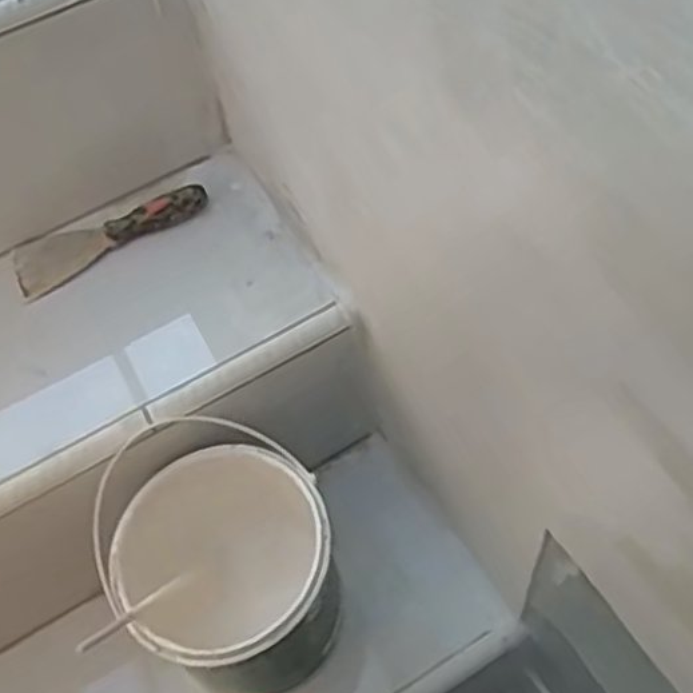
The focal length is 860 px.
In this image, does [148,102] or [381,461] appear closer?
[148,102]

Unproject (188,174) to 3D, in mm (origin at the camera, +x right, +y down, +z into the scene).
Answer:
(-166, -183, 899)

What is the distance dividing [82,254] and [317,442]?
324 mm

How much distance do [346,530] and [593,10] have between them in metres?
0.723

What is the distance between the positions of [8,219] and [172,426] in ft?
0.906

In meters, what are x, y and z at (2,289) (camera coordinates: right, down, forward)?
(-0.337, -0.057, 0.844)

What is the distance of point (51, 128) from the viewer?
79.4 centimetres

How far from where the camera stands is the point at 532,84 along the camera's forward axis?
0.343 metres

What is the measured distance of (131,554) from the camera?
747 millimetres

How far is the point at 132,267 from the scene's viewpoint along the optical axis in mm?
839

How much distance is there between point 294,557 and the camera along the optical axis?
902 millimetres

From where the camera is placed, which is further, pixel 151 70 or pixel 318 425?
pixel 318 425

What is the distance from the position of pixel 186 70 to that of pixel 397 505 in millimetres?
502

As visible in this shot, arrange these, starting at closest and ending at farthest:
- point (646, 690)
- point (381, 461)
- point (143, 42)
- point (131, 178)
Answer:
point (646, 690), point (143, 42), point (131, 178), point (381, 461)

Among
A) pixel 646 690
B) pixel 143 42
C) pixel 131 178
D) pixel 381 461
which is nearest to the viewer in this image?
pixel 646 690

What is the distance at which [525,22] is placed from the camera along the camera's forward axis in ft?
1.069

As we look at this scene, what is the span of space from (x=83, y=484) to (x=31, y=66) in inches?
14.35

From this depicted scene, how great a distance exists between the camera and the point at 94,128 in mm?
817

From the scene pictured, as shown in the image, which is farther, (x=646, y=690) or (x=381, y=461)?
(x=381, y=461)

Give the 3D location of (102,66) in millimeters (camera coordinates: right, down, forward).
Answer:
(-224, -258, 776)

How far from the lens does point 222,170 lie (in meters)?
0.911

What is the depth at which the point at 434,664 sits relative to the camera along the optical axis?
84.8cm

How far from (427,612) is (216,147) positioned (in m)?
0.521
